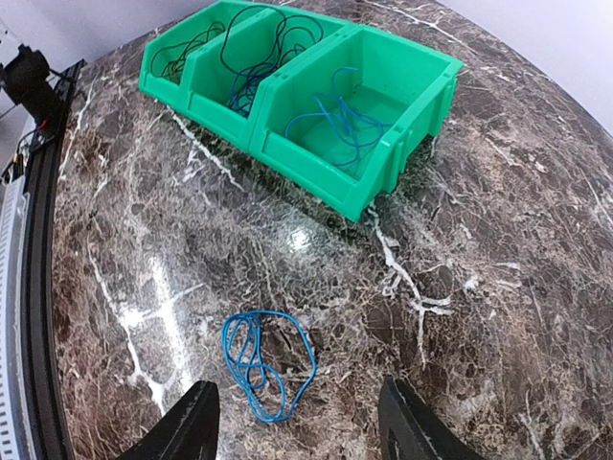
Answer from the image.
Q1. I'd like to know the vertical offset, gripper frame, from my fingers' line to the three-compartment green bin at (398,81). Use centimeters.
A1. up by 9.5 centimetres

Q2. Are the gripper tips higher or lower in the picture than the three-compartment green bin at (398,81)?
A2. lower

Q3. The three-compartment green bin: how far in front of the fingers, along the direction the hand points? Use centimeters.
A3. 29.3 centimetres

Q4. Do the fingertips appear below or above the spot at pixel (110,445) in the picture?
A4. above

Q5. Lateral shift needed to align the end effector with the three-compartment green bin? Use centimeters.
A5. right by 10.7 centimetres

